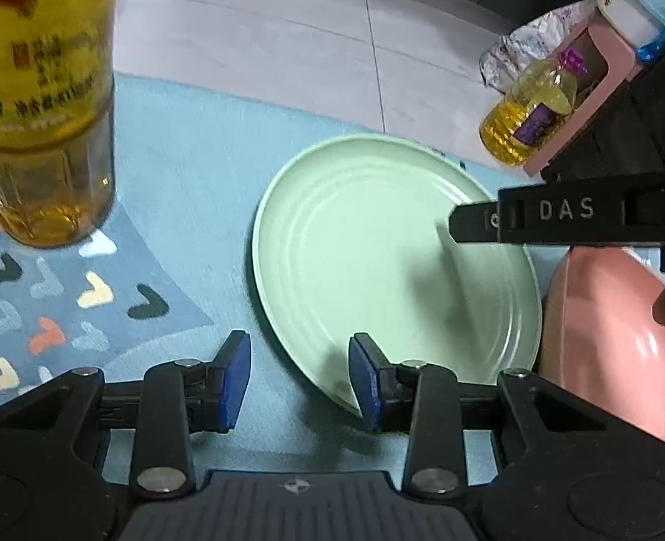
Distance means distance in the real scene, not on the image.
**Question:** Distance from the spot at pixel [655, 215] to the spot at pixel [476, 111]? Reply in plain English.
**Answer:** The estimated distance from the spot at pixel [655, 215] to the spot at pixel [476, 111] is 125.2 centimetres.

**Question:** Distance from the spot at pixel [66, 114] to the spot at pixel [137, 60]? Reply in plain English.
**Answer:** The estimated distance from the spot at pixel [66, 114] to the spot at pixel [137, 60] is 94.4 centimetres.

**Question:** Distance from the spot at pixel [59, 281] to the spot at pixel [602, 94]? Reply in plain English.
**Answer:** The estimated distance from the spot at pixel [59, 281] to the spot at pixel [602, 94] is 115.6 centimetres.

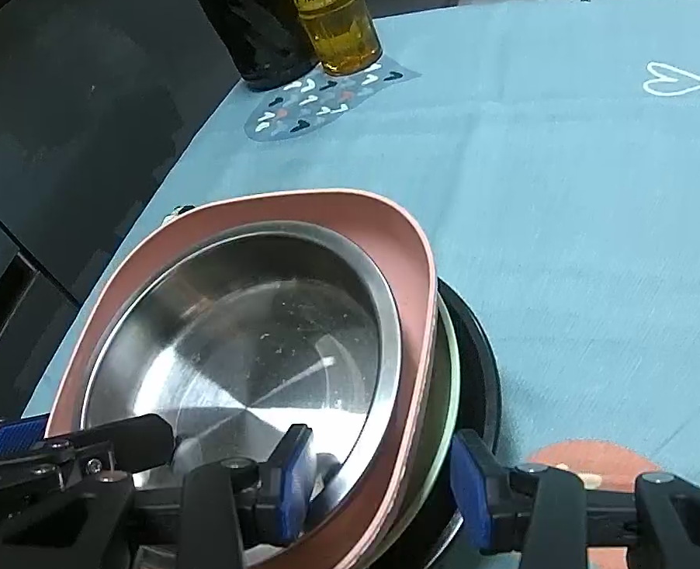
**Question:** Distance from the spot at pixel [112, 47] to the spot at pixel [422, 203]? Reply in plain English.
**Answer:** The estimated distance from the spot at pixel [112, 47] to the spot at pixel [422, 203] is 42.4 centimetres.

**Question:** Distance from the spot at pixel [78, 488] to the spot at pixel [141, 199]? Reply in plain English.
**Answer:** The estimated distance from the spot at pixel [78, 488] to the spot at pixel [141, 199] is 57.6 centimetres.

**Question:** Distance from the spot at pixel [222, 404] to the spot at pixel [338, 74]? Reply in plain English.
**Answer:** The estimated distance from the spot at pixel [222, 404] to the spot at pixel [338, 74] is 37.5 centimetres.

